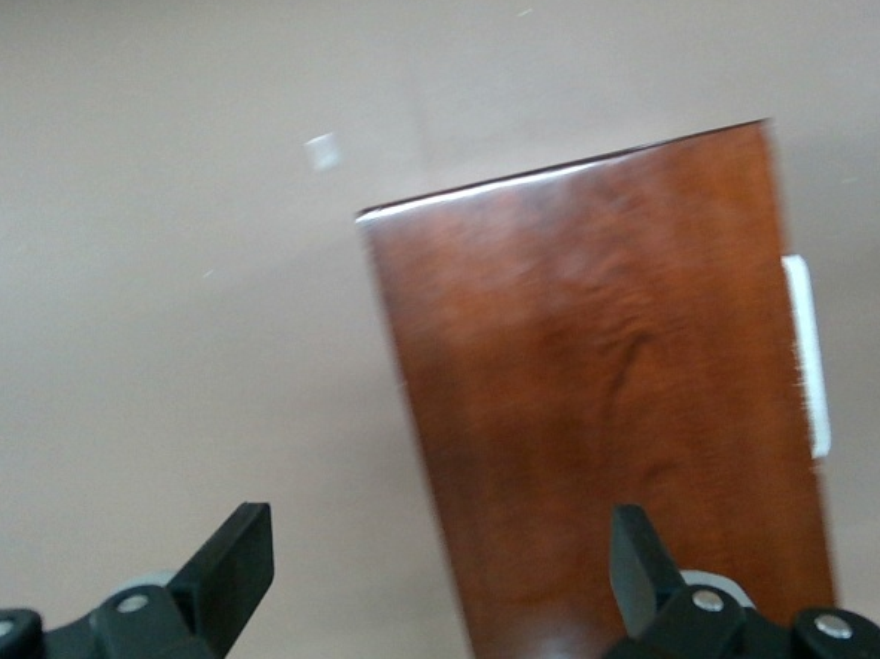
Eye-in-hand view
- the mahogany box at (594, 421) from gripper fingertips (centimetres): 22.7
